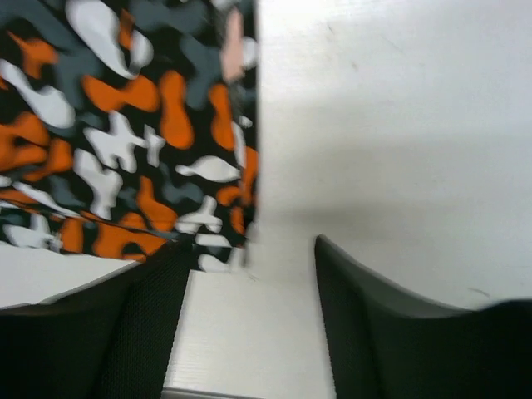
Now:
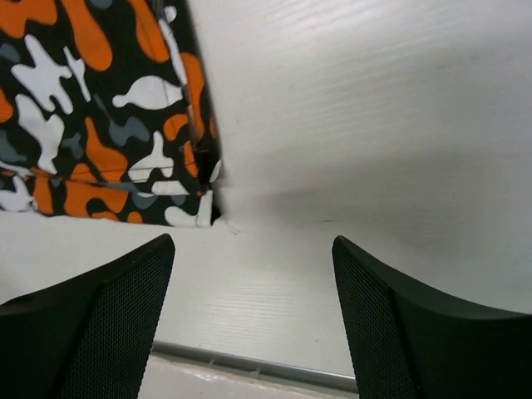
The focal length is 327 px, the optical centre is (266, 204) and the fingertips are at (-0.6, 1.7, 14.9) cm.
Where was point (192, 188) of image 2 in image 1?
[235, 242]
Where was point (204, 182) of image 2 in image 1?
[244, 238]
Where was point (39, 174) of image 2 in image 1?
[86, 218]
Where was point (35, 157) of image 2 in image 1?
[88, 203]
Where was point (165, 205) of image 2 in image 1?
[201, 253]
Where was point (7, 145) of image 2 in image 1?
[68, 192]
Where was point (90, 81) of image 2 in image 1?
[163, 153]
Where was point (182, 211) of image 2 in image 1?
[215, 259]
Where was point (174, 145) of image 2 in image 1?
[225, 209]
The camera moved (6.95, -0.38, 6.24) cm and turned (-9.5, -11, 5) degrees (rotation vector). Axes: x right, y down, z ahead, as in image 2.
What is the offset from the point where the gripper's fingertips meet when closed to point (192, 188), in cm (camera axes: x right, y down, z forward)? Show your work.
Same point in image 1: (235, 242)
Lens distortion: small
Without the rotation = (235, 242) rotated by (9.5, 11, -5) degrees = (299, 187)
Parallax in x = 299 - 192 = 107 px
Pixels from centre = 299 - 266 = 33 px
Depth = (focal length * move right - pixels from centre * move ahead) / parallax = (327 * 6.95 - 33 * 6.24) / 107 = (2272.65 - 205.92) / 107 = 2066.73 / 107 = 19.3 cm
Right of the camera = (x - centre x) * depth / focal length = (192 - 266) * 19.3 / 327 = -4.4 cm
Down from the camera = (y - centre y) * depth / focal length = (188 - 204) * 19.3 / 327 = -0.9 cm
From the fingertips = (right, down, depth) - fingertips = (-4.4, -0.9, 19.3) - (-0.6, 1.7, 14.9) = (-3.8, -2.6, 4.4) cm
Would closing now pinch that exact spot? no
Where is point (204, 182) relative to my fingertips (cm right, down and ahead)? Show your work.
Same point in image 1: (244, 238)
Lens distortion: small
Without the rotation = (244, 238) rotated by (9.5, 11, -5) degrees = (308, 183)
Parallax in x = 308 - 204 = 104 px
Pixels from centre = 308 - 266 = 42 px
Depth = (focal length * move right - pixels from centre * move ahead) / parallax = (327 * 6.95 - 42 * 6.24) / 104 = (2272.65 - 262.08) / 104 = 2010.57 / 104 = 19.3 cm
Right of the camera = (x - centre x) * depth / focal length = (204 - 266) * 19.3 / 327 = -3.7 cm
Down from the camera = (y - centre y) * depth / focal length = (182 - 204) * 19.3 / 327 = -1.3 cm
From the fingertips = (right, down, depth) - fingertips = (-3.7, -1.3, 19.3) - (-0.6, 1.7, 14.9) = (-3.1, -3.0, 4.4) cm
Would closing now pinch that exact spot? no
